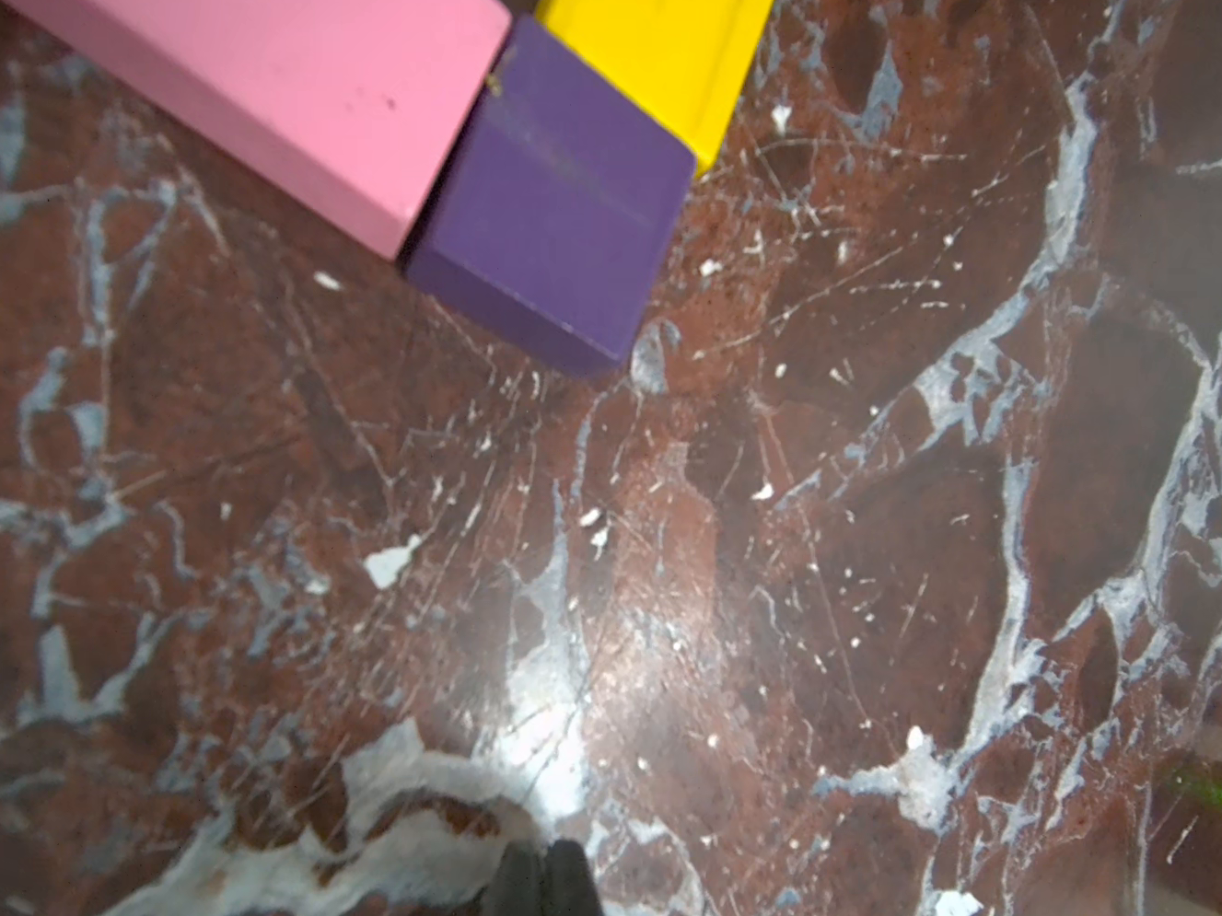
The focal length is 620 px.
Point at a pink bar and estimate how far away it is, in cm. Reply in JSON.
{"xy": [324, 71], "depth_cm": 6.7}
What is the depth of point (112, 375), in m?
0.074
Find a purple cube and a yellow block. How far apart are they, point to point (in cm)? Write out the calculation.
Purple cube: pixel (545, 232), depth: about 7.8 cm
Yellow block: pixel (669, 32), depth: about 8.4 cm
Offset across the image: about 3.3 cm
Depth offset = 8.4 - 7.8 = 0.6 cm
Total distance = sqrt(offset across the image^2 + depth offset^2) = sqrt(3.3^2 + 0.6^2) = 3.4 cm
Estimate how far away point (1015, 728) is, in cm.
14.7
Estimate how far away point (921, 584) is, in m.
0.131
